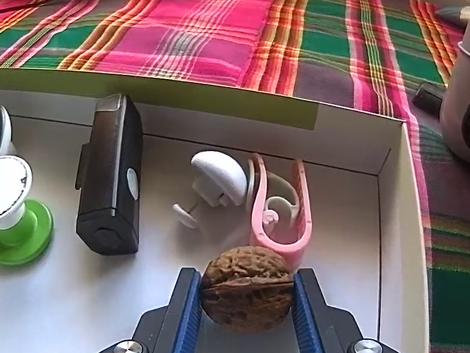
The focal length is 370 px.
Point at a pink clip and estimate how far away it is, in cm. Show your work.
Location: (290, 240)
Edges: (251, 212), (310, 212)
Apparent size = 310 − 251 = 59 px
Real size ≈ 2.2 cm
Depth = focal length × real size ÷ apparent size = 370 × 2.2 ÷ 59 = 13.8 cm
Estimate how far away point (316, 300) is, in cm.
9.8
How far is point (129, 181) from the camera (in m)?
0.13
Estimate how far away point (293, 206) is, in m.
0.14
